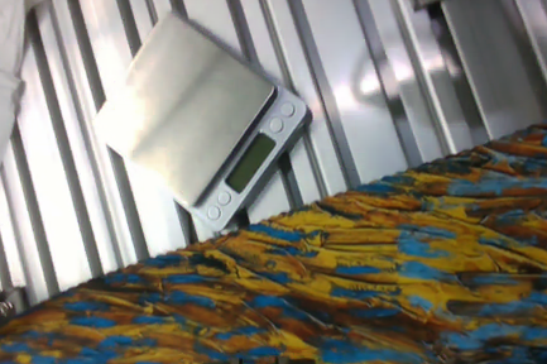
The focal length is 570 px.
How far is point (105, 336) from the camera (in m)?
0.41
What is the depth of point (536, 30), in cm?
33.3
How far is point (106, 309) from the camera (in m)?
0.41
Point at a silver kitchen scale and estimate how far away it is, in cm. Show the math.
Location: (201, 120)
Opposite edges: (159, 179), (240, 61)
Apparent size = √((240 − 159)² + (179 − 61)²) = 143 px
Physical size ≈ 9.5 cm
Distance = focal length × physical size ÷ apparent size = 570 × 9.5 ÷ 143 = 37.9 cm
